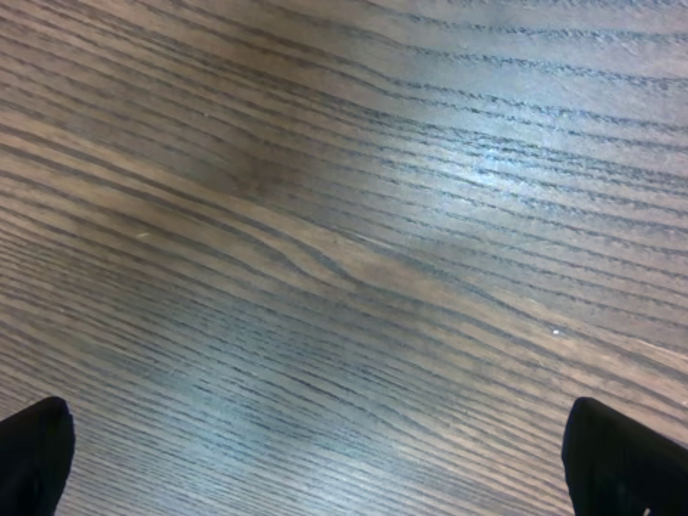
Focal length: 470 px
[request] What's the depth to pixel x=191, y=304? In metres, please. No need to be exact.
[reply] about 0.17 m
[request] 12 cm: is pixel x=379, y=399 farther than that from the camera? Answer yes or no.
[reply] yes
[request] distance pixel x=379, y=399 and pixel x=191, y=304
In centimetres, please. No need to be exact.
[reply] about 8 cm
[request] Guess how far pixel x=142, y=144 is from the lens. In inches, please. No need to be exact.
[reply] about 6 in
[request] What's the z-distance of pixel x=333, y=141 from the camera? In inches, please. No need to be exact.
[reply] about 6 in
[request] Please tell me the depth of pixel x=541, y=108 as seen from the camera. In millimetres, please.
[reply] about 150 mm
